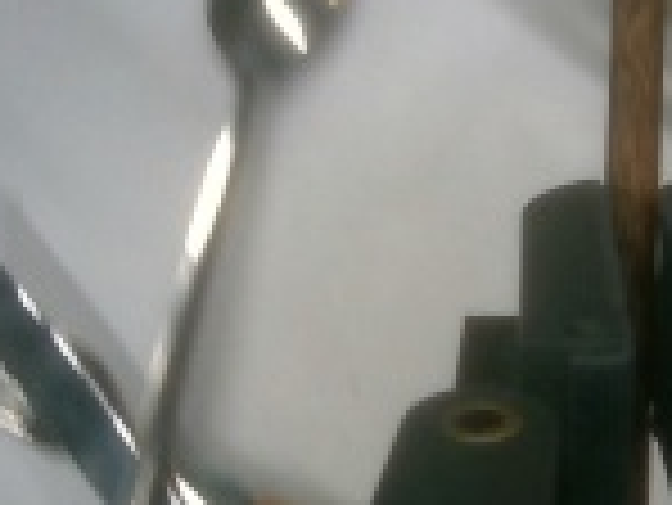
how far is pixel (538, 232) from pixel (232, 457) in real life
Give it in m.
0.154 meters
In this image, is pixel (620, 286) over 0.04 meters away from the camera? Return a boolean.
true
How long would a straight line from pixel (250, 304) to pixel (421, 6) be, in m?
0.087 meters
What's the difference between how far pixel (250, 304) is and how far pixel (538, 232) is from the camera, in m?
0.149 meters
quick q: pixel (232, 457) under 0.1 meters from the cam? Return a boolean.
false
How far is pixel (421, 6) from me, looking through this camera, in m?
0.253 meters
